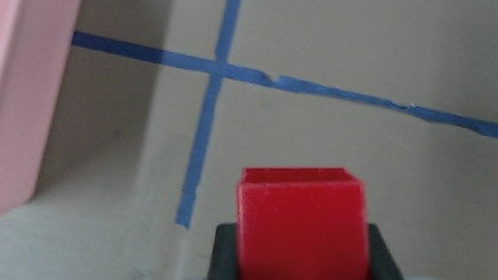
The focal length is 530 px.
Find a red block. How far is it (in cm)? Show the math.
Location: (302, 219)
Opposite edges: (238, 254), (367, 252)
Size in pixels = sqrt((367 - 238)**2 + (254 - 252)**2) = 129 px
Actual size ~ 3.1 cm
Distance = focal length * actual size / size in pixels = 530 * 3.1 / 129 = 12.7 cm
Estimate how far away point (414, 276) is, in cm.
33.5
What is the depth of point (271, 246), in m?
0.121
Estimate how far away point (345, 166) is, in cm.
34.5
